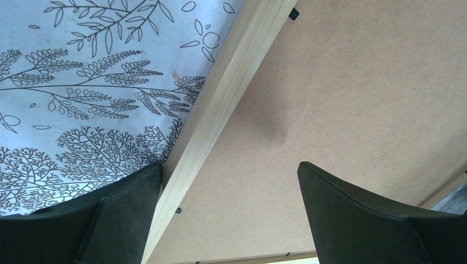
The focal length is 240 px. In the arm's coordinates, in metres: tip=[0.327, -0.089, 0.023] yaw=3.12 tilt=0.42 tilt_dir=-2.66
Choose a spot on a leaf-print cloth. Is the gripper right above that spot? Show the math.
Leaf-print cloth: at (107, 60)
Where the gripper would land: (224, 150)
Offset right in the image ~ -0.051 m
Offset up in the image ~ 0.069 m
Image right, in the arm's axes = (cos(yaw), sin(yaw)) = (cos(3.12), sin(3.12)) = (-1.000, 0.022)
Image up, in the arm's axes = (-sin(yaw), cos(yaw)) = (-0.022, -1.000)
Move = offset right * image right + offset up * image up = -0.051 * (-1.000, 0.022) + 0.069 * (-0.022, -1.000) = (0.049, -0.070) m
New position = tip + move = (0.327, -0.089) + (0.049, -0.070) = (0.376, -0.159) m
Length of the move = sqrt(0.049**2 + (-0.070)**2) = 0.085 m
Lined up (within 0.02 m)? 0.085 >= 0.02, so no
